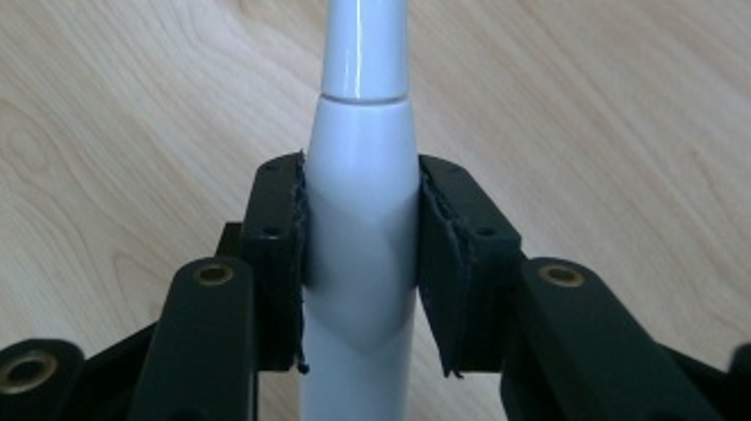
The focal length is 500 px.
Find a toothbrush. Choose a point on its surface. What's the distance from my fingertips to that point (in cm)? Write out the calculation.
Where the fingertips would meet: at (354, 201), depth ~ 11.2 cm
Toothbrush: at (360, 158), depth ~ 8.8 cm
Ahead = object depth - fingertip depth = 8.8 - 11.2 = -2.4 cm
Right of the fingertips ~ -0.1 cm
Down from the fingertips ~ -0.9 cm
Total distance = sqrt(ahead**2 + right**2 + down**2) = sqrt((-2.4)**2 + (-0.1)**2 + (-0.9)**2) = 2.6 cm
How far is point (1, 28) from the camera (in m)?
0.241
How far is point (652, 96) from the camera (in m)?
0.226
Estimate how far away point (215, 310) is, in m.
0.064
